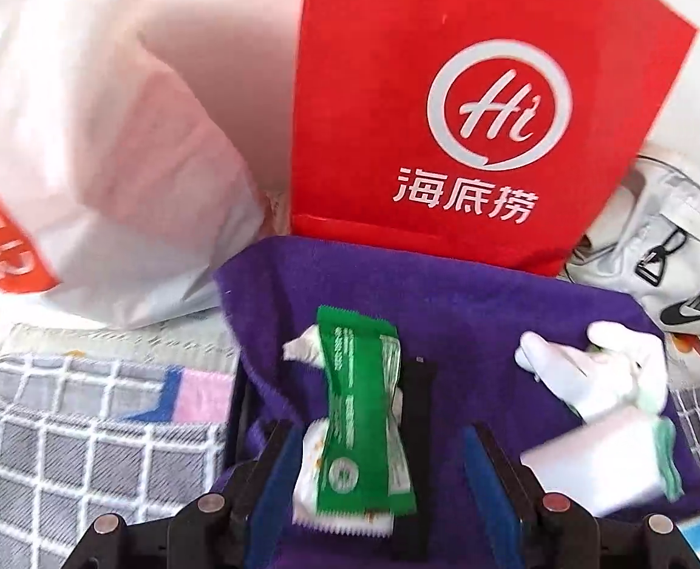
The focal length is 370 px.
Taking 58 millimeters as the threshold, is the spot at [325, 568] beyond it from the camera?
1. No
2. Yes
2
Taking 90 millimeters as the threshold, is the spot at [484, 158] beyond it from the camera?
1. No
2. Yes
2
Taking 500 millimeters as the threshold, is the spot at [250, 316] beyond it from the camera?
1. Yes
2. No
2
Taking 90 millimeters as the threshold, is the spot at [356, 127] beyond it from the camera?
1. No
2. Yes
2
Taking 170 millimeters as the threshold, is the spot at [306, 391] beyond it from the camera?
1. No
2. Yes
2
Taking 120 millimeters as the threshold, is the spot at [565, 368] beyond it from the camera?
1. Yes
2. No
1
